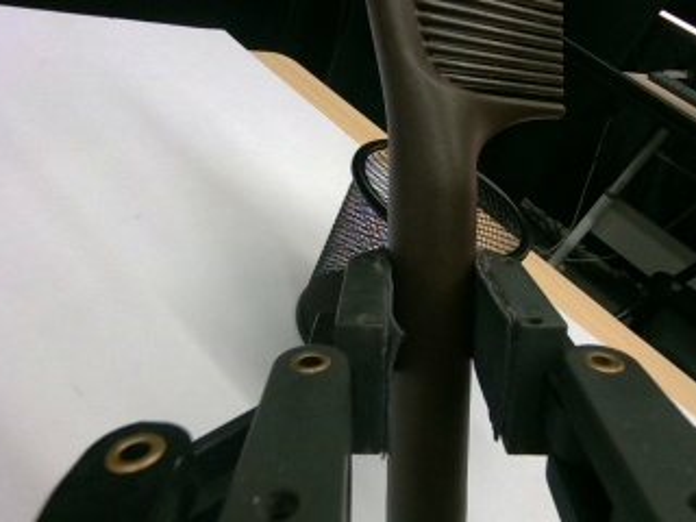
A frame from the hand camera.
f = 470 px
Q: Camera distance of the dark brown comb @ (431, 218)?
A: 93 millimetres
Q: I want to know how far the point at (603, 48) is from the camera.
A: 1275 millimetres
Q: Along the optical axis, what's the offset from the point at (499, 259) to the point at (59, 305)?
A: 118 millimetres
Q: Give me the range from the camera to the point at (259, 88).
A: 455 millimetres
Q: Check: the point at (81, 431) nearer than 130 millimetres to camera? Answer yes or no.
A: No
